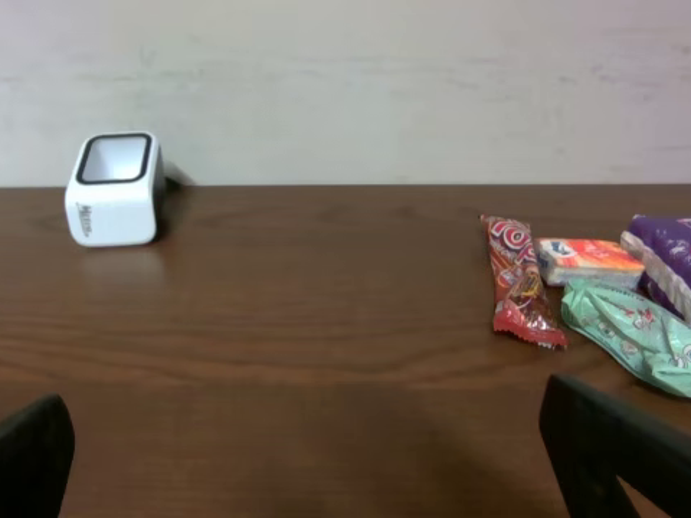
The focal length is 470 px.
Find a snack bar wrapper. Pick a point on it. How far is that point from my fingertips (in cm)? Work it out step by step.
Where the fingertips would meet: at (292, 428), depth ≈ 9.5 cm
Snack bar wrapper: at (661, 350), depth ≈ 29.8 cm
Forward = object depth - fingertip depth = 29.8 - 9.5 = 20.3 cm
Right of the fingertips ≈ 23.7 cm
Down from the fingertips ≈ 2.6 cm
Straight-line distance = sqrt(forward^2 + right^2 + down^2) = sqrt(20.3^2 + 23.7^2 + 2.6^2) = 31.3 cm
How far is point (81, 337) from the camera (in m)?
0.368
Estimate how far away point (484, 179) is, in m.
0.596
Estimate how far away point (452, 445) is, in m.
0.275
